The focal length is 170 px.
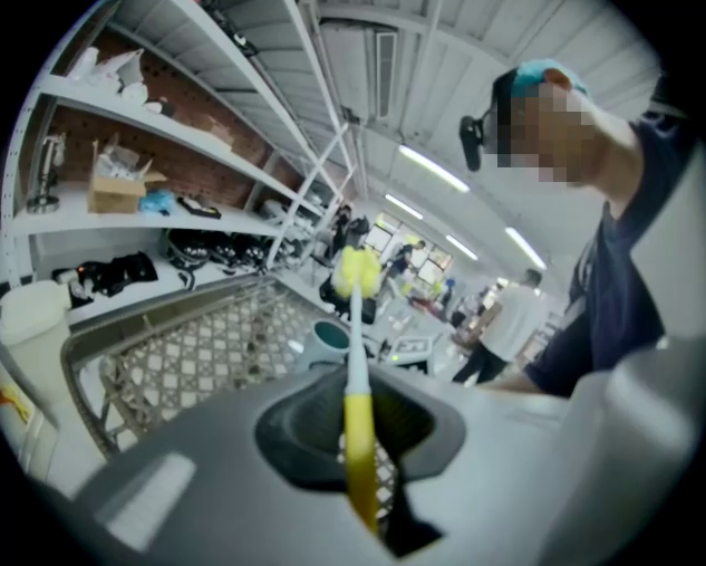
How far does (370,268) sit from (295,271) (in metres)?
2.572

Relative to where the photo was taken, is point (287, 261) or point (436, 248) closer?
point (287, 261)

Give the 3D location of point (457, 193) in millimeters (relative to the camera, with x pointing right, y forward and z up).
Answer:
(2145, 2877, 1833)

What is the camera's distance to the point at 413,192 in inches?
159.62

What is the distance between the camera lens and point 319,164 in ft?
4.991

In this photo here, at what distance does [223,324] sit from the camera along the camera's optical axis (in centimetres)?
31.5

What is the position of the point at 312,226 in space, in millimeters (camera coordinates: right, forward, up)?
(-636, 2550, 902)

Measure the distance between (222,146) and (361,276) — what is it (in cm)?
109.4

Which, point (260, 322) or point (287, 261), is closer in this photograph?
point (260, 322)

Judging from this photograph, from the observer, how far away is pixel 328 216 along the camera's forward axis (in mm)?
2722

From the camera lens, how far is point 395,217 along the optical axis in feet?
17.034

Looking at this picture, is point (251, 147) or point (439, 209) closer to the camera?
point (251, 147)

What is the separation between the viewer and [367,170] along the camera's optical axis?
407.5cm

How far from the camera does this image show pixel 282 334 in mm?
402

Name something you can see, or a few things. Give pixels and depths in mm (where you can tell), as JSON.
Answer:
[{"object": "handle", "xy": [358, 443]}, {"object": "cup", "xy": [329, 338], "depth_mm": 316}]

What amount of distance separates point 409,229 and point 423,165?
8.382 feet

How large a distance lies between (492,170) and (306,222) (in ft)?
9.266

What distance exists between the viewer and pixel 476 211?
9.752 feet
